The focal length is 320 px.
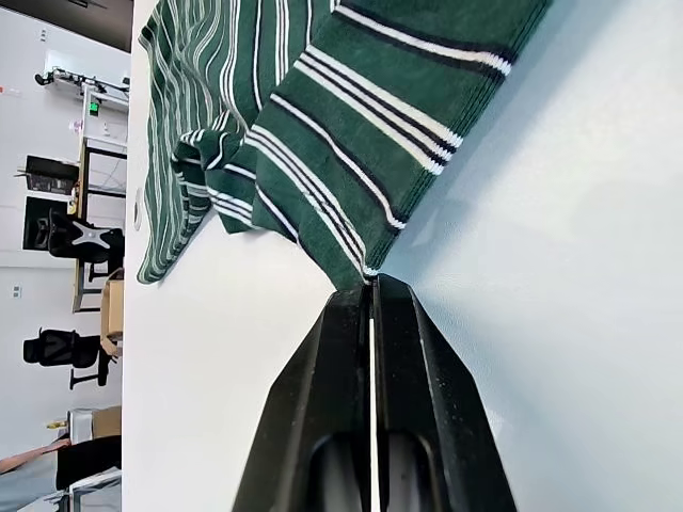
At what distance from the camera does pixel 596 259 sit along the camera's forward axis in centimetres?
7.3

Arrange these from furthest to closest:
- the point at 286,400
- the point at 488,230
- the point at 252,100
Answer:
the point at 252,100 > the point at 488,230 > the point at 286,400

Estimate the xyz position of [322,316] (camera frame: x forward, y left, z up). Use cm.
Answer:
(7.5, 0.7, -1.0)

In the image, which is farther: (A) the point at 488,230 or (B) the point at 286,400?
(A) the point at 488,230

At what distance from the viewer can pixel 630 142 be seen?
0.070 m

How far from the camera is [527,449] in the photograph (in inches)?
3.15

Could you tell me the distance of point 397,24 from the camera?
93 millimetres

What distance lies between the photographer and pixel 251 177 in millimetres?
163

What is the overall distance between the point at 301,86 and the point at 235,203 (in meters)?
0.076

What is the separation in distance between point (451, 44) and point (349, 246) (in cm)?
6.1

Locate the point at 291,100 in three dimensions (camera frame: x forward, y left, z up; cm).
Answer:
(13.3, 2.6, 7.1)

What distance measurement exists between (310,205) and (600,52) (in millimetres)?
93

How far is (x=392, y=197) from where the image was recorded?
0.307 ft

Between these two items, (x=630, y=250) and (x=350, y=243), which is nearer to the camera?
(x=630, y=250)

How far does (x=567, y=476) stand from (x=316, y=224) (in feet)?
0.336

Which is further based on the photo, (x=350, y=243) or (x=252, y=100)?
(x=252, y=100)

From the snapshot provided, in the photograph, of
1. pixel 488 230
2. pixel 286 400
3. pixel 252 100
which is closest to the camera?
pixel 286 400

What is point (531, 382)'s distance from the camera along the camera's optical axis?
0.264 ft

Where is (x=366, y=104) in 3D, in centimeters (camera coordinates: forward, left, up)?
(10.2, -0.4, 5.3)

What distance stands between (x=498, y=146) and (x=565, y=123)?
0.049 ft

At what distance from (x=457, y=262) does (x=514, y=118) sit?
4.0 cm

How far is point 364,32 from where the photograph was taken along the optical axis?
0.334 ft

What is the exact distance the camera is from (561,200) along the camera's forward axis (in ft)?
0.251
